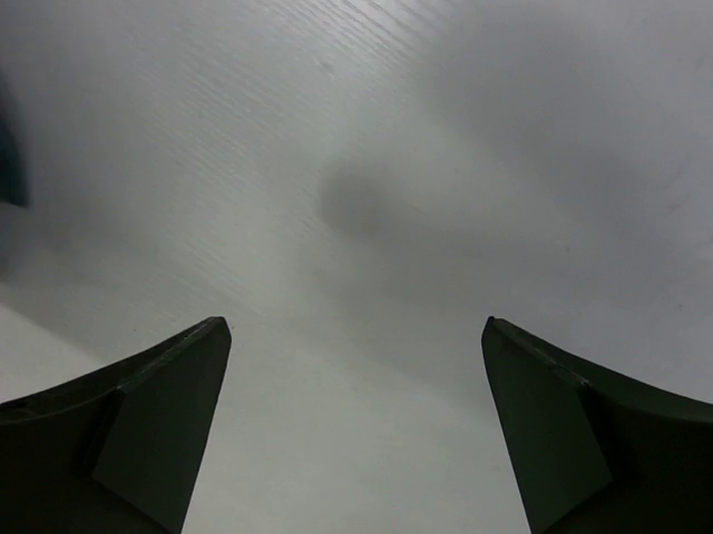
the spot at (598, 369) z distance from camera (cm) ... 9.3
the spot at (160, 464) z-depth (cm) ... 10.0
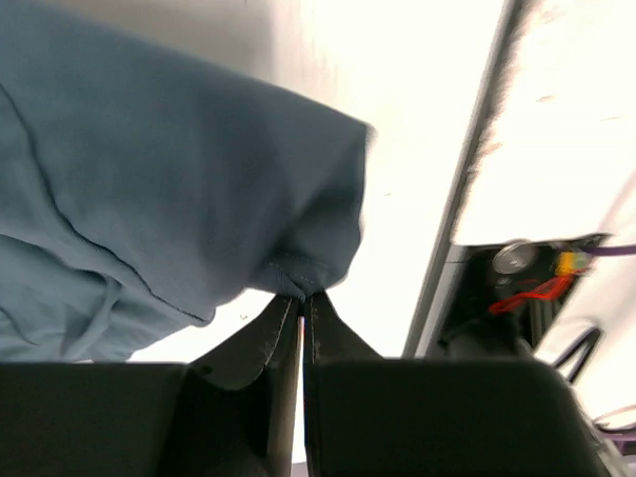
the spot at (190, 227) z distance from camera (cm) ... 19.6
the spot at (434, 239) z-depth (cm) ... 28.7
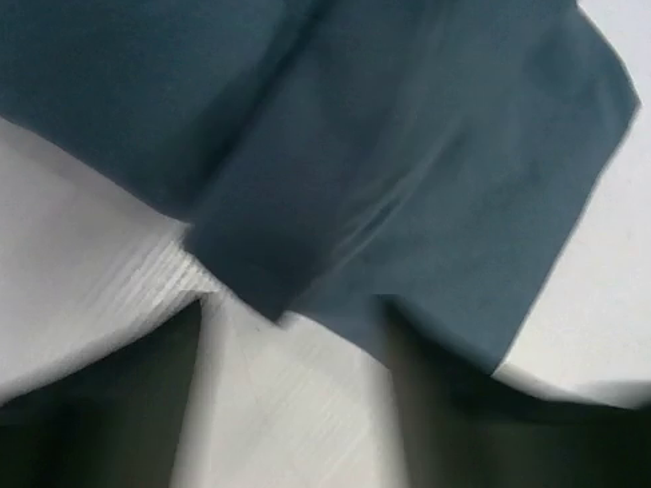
the spot at (95, 68) z distance from camera (cm) ... 14.7
the spot at (313, 233) z-depth (cm) ... 17.3
